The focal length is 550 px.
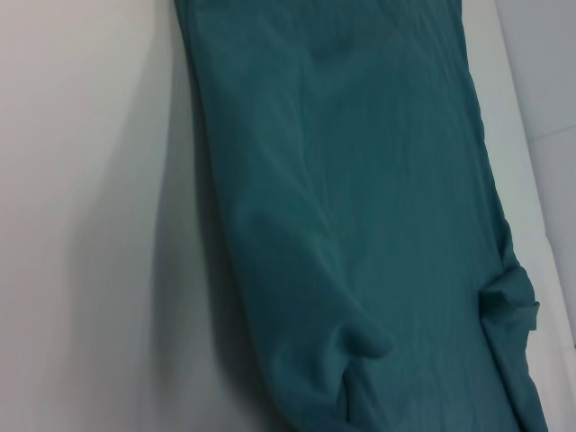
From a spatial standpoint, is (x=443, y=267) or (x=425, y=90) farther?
(x=425, y=90)

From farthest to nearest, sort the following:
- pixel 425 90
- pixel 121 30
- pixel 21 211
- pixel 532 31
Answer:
1. pixel 532 31
2. pixel 425 90
3. pixel 121 30
4. pixel 21 211

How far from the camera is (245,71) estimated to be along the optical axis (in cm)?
26.2

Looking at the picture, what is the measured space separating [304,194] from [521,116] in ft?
3.01

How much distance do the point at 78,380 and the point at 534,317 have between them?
532mm

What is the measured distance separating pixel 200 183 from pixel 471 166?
0.45 meters

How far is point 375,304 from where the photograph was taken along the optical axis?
324mm

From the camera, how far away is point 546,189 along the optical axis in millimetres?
982

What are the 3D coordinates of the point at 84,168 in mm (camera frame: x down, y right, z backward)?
(-17, -64, -180)

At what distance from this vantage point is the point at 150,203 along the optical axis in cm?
20.0

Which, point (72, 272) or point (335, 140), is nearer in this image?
point (72, 272)

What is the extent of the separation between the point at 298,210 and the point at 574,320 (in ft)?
2.60

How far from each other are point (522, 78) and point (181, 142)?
3.373ft

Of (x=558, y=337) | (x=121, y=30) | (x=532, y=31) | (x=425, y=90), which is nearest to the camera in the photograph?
(x=121, y=30)

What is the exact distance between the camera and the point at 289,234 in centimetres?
24.4

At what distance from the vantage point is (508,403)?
0.48 metres

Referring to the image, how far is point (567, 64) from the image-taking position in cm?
103.2

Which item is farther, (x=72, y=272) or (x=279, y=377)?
(x=279, y=377)

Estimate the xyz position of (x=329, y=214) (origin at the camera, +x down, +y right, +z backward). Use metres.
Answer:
(-0.003, 0.027, -0.304)

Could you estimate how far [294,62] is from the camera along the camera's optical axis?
1.036 ft

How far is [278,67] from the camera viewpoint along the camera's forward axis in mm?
295

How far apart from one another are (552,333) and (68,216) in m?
0.73

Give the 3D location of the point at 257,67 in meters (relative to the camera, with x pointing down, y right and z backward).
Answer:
(-0.077, -0.012, -0.275)
